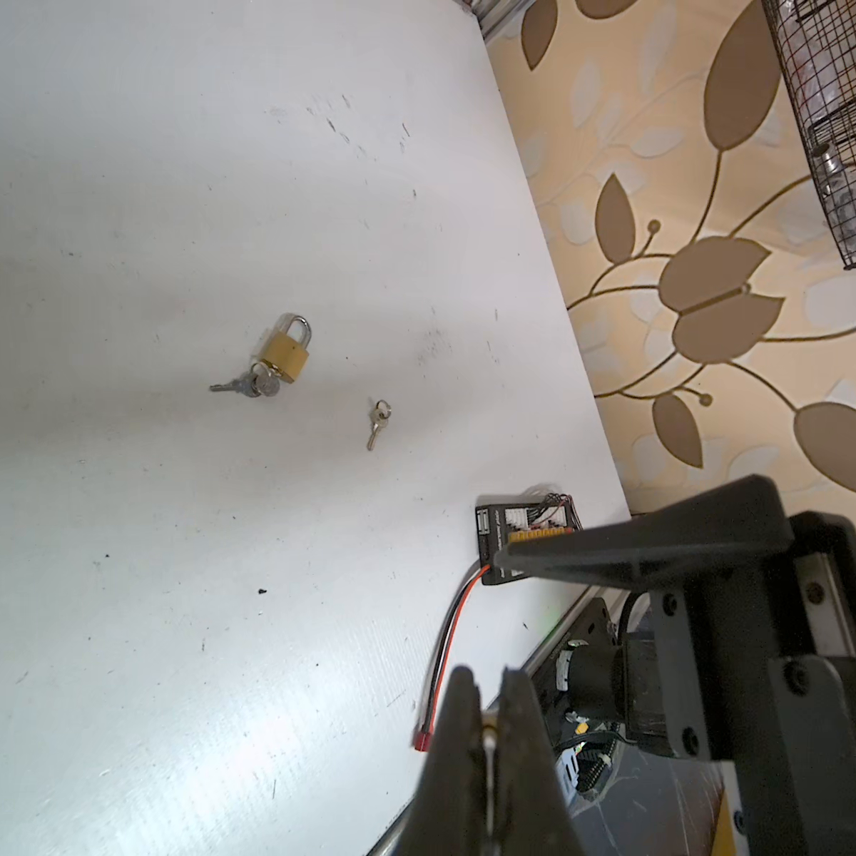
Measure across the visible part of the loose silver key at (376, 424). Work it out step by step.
Actual size ≈ 4.1 cm
Opposite edges: (368, 450), (384, 400)
Size in pixels = √((384 − 368)² + (450 − 400)²) = 52 px
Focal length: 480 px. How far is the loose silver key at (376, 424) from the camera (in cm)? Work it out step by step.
Depth = focal length × actual size / size in pixels = 480 × 4.1 / 52 = 37.8 cm
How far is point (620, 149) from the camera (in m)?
0.651
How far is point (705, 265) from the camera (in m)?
0.623
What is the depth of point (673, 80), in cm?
59.8
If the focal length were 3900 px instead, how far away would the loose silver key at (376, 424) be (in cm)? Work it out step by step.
Depth = focal length × actual size / size in pixels = 3900 × 4.1 / 52 = 307.5 cm
